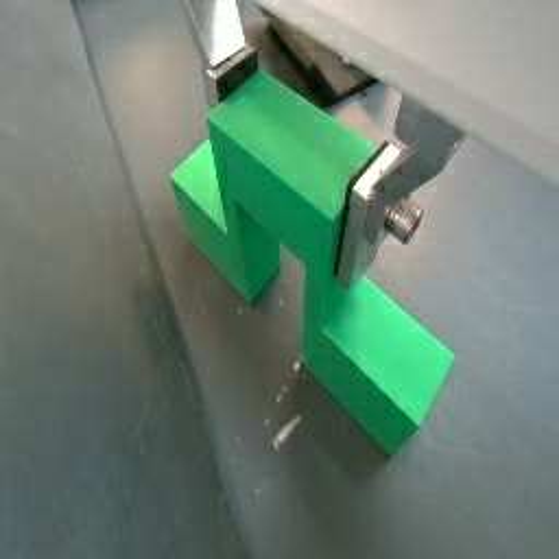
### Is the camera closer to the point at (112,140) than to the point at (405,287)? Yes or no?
no

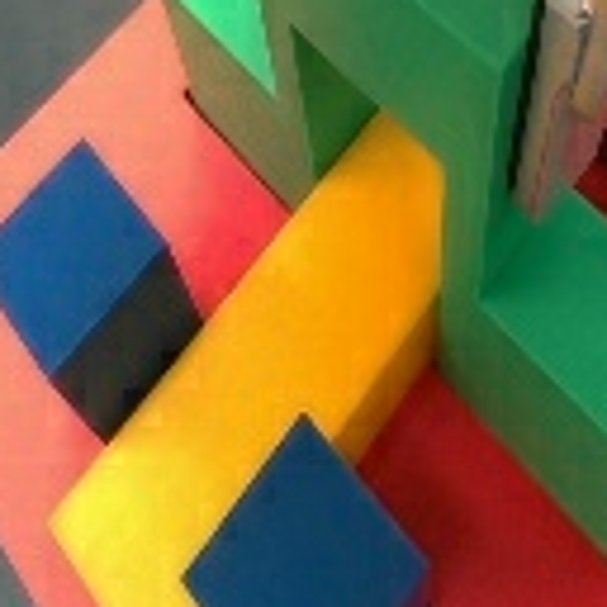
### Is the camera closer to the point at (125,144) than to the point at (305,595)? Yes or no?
no

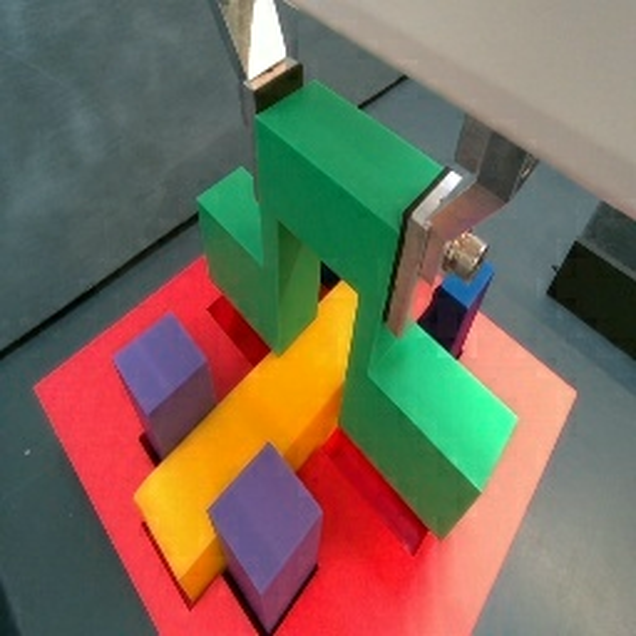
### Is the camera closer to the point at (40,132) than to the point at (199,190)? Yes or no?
yes

